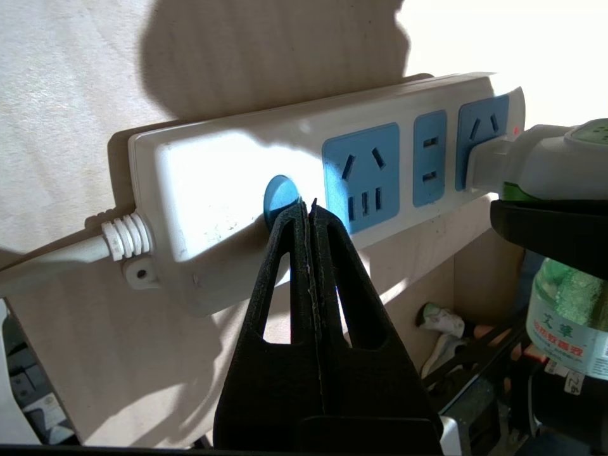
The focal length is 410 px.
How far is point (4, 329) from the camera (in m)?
0.599
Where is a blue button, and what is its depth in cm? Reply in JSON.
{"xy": [279, 192], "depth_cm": 14.1}
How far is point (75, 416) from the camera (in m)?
0.149
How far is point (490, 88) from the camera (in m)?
0.188
